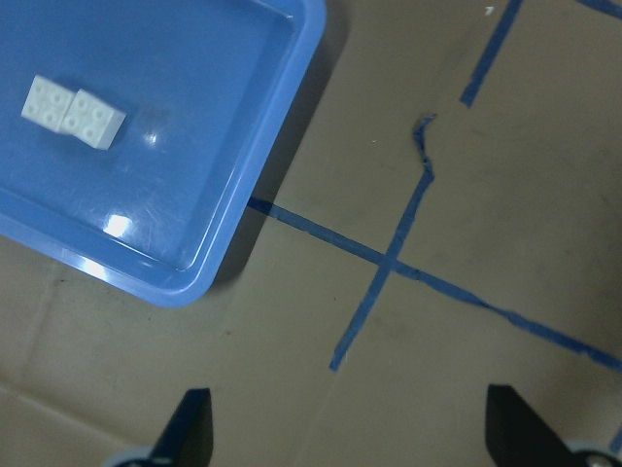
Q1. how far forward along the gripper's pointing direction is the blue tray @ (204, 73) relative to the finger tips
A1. 20.6 centimetres

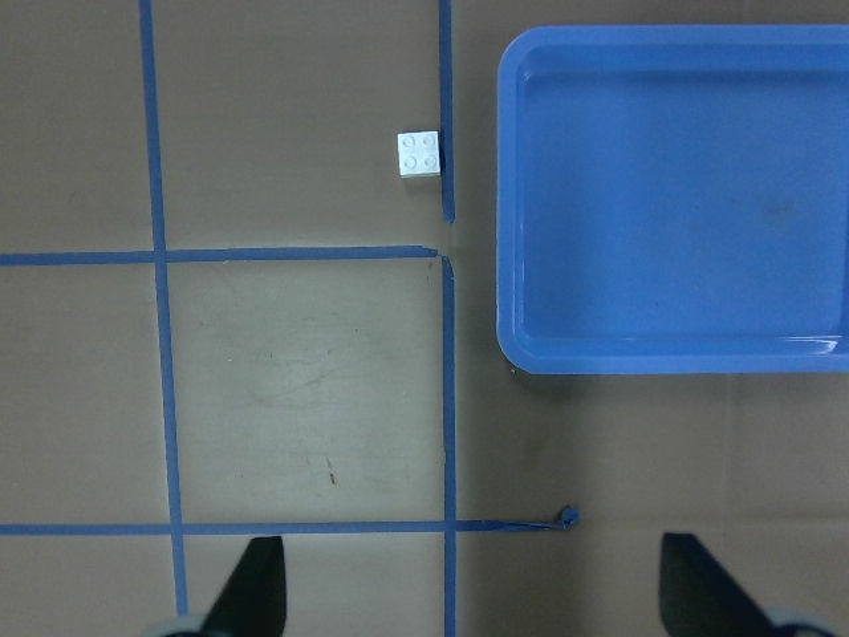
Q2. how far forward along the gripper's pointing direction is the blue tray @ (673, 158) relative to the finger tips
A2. 32.9 centimetres

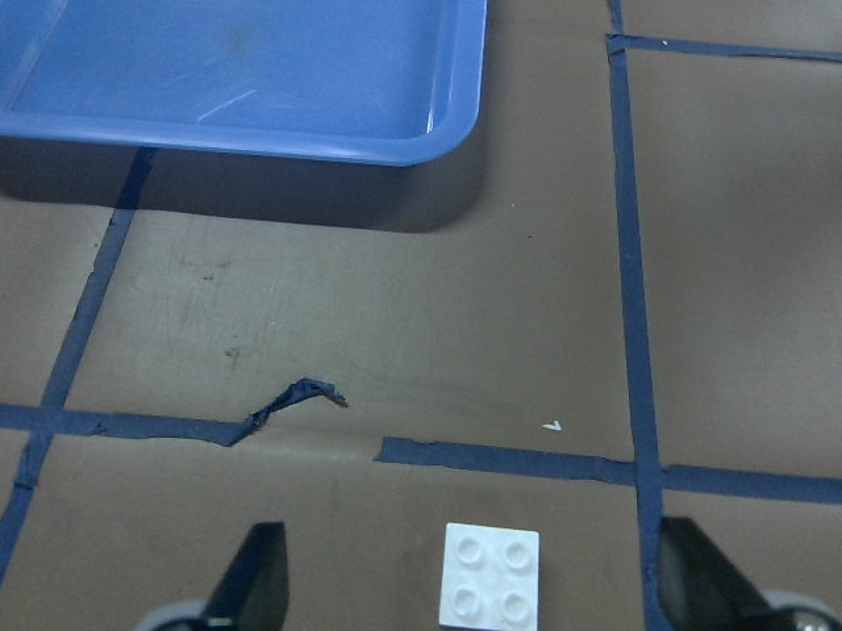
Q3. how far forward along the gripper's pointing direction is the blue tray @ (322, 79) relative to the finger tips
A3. 18.4 centimetres

